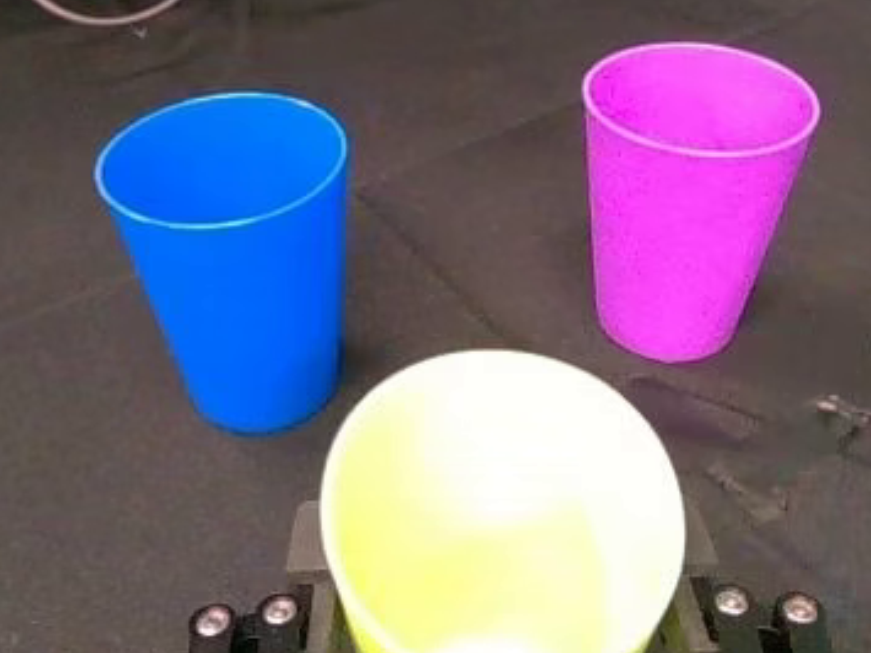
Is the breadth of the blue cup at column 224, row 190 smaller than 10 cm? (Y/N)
Y

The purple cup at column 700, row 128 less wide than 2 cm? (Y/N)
N

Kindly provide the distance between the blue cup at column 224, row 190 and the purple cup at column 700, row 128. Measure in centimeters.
14.7

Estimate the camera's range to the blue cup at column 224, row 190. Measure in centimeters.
28.2

